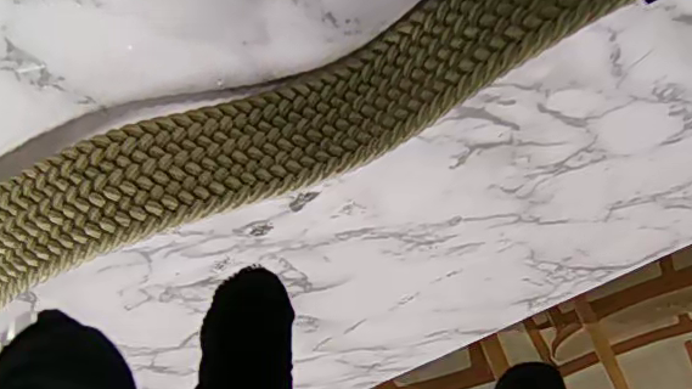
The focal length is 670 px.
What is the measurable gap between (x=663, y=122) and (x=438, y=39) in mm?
138

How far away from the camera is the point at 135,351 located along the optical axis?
0.35m

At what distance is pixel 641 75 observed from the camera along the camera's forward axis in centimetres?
24.6

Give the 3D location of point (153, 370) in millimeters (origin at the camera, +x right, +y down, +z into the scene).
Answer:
(-113, 103, 383)

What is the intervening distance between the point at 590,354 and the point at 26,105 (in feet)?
1.79

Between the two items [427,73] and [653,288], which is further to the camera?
[653,288]

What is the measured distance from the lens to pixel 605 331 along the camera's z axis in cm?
59.9

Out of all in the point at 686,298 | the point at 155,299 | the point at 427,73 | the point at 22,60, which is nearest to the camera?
the point at 22,60

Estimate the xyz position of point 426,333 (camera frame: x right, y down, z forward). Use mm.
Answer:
(57, 98, 456)

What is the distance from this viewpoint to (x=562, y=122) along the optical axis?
26.1 cm

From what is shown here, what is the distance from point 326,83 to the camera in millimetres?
201

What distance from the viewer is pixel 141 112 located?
7.84 inches

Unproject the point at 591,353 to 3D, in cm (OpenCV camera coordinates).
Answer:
(23.0, 14.8, 59.8)

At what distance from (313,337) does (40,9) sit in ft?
0.92

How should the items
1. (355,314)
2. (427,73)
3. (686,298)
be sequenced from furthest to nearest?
(686,298)
(355,314)
(427,73)

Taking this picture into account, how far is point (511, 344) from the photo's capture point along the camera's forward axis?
63.8 centimetres

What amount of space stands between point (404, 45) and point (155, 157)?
7.6 cm

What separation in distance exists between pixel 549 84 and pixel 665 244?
22.9 centimetres

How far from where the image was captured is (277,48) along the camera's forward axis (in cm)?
19.2

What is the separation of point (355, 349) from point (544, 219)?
6.79 inches

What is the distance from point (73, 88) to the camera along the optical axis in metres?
0.19

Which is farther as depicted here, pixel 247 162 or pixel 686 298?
pixel 686 298
